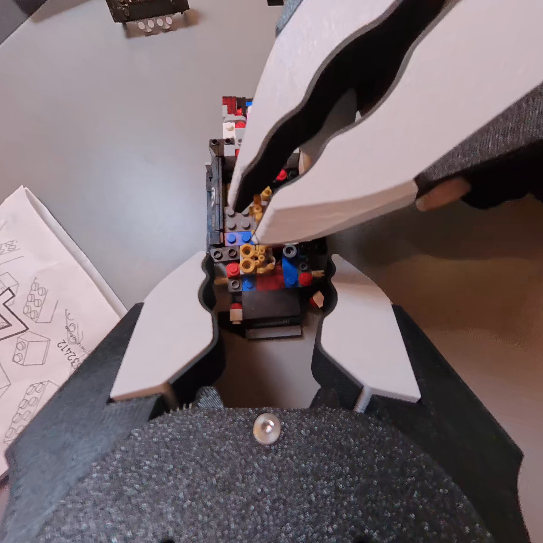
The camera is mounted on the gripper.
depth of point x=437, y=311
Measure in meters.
0.143 meters
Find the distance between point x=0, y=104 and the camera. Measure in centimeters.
17.8 centimeters
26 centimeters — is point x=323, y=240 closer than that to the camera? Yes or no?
Yes
